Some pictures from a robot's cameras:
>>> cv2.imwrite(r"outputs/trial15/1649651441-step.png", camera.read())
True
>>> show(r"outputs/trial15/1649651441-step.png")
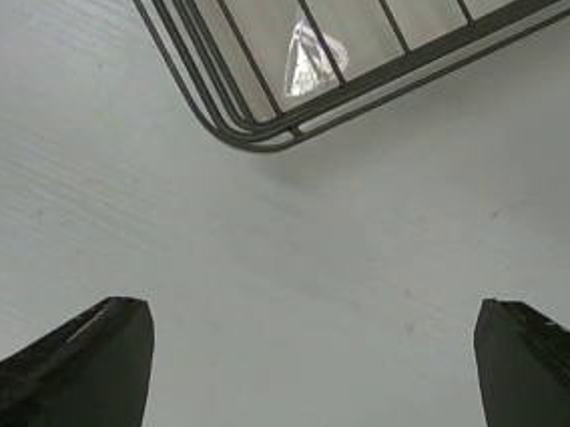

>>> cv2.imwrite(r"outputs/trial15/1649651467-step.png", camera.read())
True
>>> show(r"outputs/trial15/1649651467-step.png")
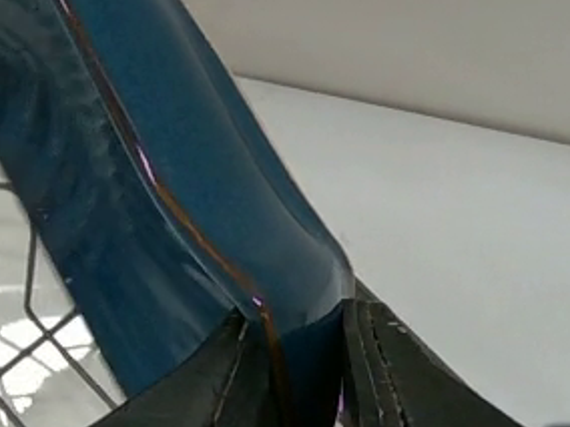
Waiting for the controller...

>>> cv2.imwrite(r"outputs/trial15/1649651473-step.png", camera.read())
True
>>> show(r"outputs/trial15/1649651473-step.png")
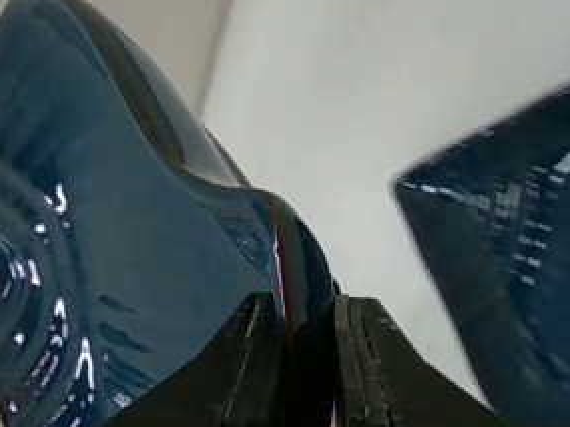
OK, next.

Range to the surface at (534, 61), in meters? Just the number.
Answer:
0.385
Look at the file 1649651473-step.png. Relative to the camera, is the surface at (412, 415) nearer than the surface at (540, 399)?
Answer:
yes
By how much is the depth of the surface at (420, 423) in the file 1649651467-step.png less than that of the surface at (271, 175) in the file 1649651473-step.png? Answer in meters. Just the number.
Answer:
0.480
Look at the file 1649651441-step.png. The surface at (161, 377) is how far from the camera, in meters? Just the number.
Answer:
0.372
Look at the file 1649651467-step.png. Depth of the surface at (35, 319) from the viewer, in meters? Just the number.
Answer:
0.357
